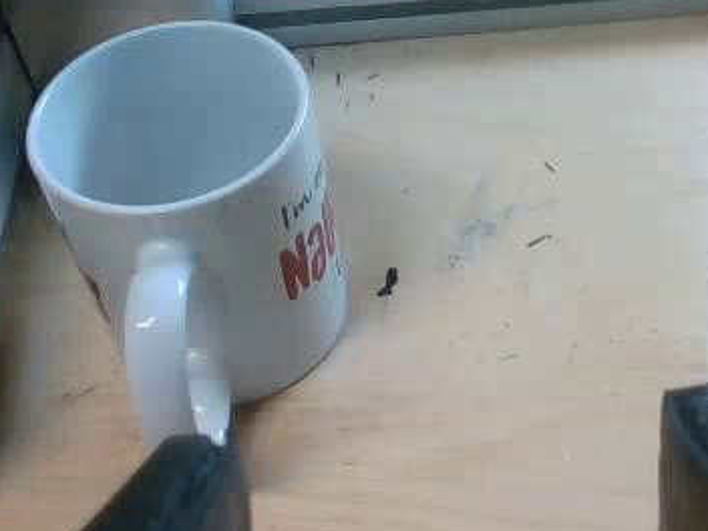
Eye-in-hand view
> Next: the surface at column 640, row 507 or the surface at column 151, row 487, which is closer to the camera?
The surface at column 151, row 487 is in front.
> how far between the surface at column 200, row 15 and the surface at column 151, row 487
roughly 37.1 cm
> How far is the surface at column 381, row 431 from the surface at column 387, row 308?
Roughly 4.9 cm in a straight line.
